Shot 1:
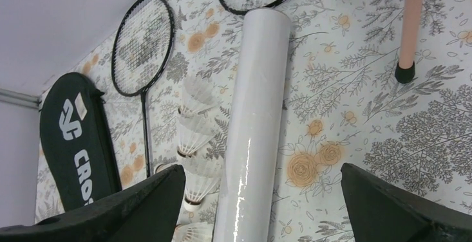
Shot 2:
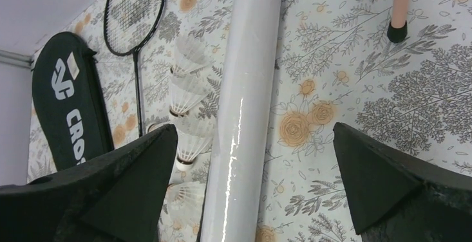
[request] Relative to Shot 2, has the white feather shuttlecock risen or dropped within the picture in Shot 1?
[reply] dropped
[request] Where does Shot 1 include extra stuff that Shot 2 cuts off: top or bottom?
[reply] top
